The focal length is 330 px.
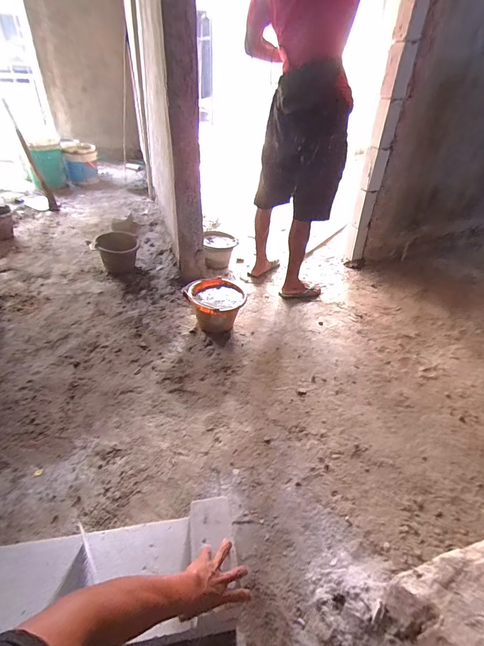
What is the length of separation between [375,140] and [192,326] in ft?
4.101

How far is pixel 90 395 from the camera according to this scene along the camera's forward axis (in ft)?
3.676

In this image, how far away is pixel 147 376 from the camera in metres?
1.207

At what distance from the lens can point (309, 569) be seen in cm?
76.4

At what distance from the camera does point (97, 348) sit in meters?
1.304

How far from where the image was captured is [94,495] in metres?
0.875

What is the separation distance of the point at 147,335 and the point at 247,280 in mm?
633

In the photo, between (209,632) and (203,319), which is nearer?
(209,632)

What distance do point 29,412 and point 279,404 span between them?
0.795 meters

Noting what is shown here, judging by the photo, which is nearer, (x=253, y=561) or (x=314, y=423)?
(x=253, y=561)

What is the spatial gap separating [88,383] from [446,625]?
43.25 inches

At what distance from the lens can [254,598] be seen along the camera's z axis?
28.50 inches

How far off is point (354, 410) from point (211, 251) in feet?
3.757

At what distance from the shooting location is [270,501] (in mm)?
877

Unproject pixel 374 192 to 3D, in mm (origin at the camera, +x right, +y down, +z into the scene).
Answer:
(697, -682, 1720)

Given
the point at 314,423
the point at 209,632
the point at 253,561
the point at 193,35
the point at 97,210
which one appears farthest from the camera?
the point at 97,210

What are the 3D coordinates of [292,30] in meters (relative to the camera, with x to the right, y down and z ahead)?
(0.175, -1.006, 1.123)

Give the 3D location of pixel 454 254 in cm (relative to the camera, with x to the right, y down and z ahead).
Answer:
(135.6, -44.0, 209.6)

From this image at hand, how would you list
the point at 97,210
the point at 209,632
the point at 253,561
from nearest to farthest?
1. the point at 209,632
2. the point at 253,561
3. the point at 97,210

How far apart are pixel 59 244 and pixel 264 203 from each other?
141.0 centimetres

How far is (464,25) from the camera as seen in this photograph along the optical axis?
1386 millimetres

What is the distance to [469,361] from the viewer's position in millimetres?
1337

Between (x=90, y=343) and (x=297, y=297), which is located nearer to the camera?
(x=90, y=343)
